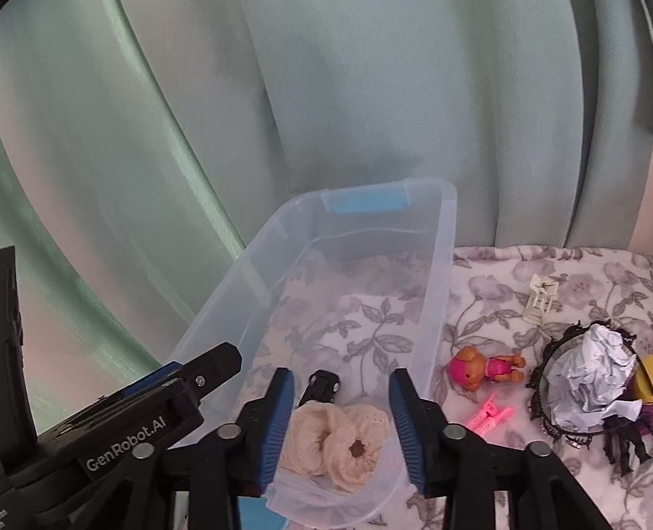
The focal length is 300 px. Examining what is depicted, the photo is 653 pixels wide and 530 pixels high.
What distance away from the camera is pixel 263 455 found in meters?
0.068

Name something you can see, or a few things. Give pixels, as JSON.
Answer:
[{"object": "black wire headband", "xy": [542, 387]}]

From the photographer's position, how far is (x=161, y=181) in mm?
336

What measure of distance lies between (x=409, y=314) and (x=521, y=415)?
0.193 metres

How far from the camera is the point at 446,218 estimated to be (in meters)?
0.226

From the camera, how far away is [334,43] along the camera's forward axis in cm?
22.9

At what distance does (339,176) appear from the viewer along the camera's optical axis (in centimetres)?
36.3

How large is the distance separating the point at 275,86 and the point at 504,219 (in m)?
0.321

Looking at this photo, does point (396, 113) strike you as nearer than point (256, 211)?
Yes

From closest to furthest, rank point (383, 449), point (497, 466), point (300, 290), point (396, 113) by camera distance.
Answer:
point (497, 466)
point (383, 449)
point (396, 113)
point (300, 290)

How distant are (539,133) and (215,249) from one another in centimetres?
44.0

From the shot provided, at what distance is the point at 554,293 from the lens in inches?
10.04

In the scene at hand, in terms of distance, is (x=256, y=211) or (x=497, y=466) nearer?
(x=497, y=466)

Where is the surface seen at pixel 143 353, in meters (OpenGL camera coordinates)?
(-0.239, -0.107, -0.317)

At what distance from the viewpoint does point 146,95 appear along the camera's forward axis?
28.1 cm

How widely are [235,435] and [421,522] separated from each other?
9.17 inches

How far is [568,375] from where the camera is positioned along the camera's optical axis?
6.38 inches

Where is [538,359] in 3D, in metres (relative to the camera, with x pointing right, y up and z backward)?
(0.230, -0.096, -0.248)
